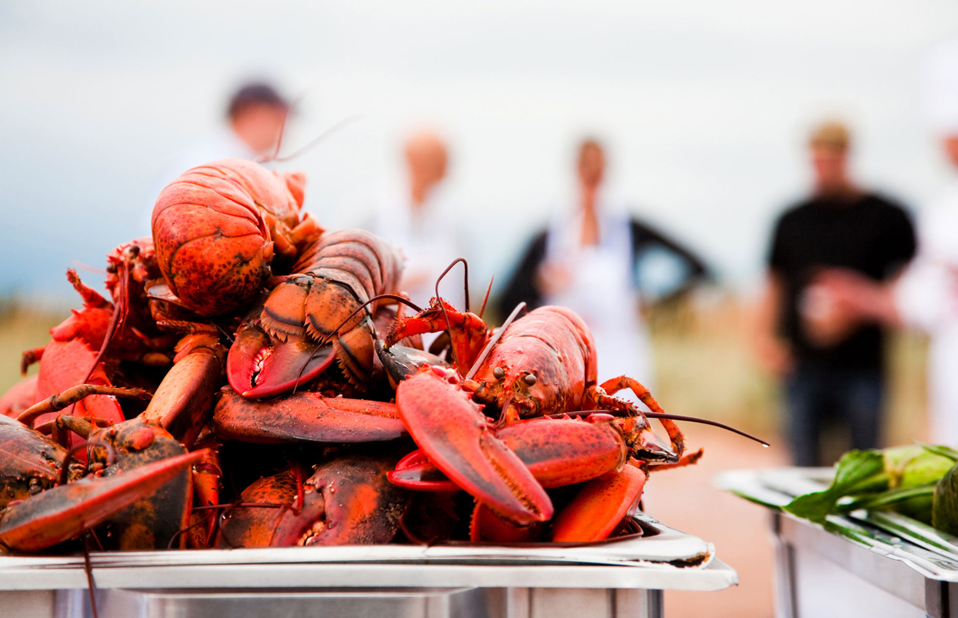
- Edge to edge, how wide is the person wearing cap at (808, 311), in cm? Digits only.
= 50.1
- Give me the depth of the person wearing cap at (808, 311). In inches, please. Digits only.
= 171.4
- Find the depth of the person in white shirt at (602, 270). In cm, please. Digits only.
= 425.6
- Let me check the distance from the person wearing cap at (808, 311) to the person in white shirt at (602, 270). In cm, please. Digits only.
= 82.4
